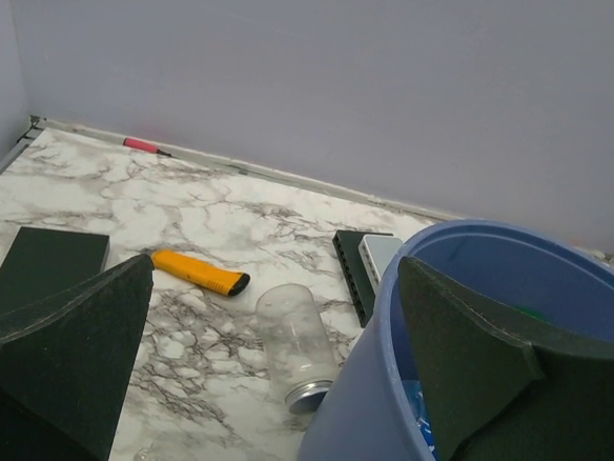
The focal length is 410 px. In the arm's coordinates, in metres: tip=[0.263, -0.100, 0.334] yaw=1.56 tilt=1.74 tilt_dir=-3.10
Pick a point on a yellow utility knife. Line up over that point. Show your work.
Yellow utility knife: pixel (225, 282)
Where the gripper would land: below the image
Offset right in the image ≈ 0.005 m
Offset up in the image ≈ 0.234 m
Image right, in the arm's axes = (cos(yaw), sin(yaw)) = (cos(1.56), sin(1.56)) = (0.011, 1.000)
Image up, in the arm's axes = (-sin(yaw), cos(yaw)) = (-1.000, 0.011)
Move = offset right × image right + offset up × image up = 0.005 × (0.011, 1.000) + 0.234 × (-1.000, 0.011) = (-0.234, 0.008) m
New position = tip + move = (0.263, -0.100) + (-0.234, 0.008) = (0.029, -0.092) m
Length of the move = √((-0.234)² + 0.008²) = 0.234 m
Already lined up (within 0.02 m)? 0.234 ≥ 0.02, so no
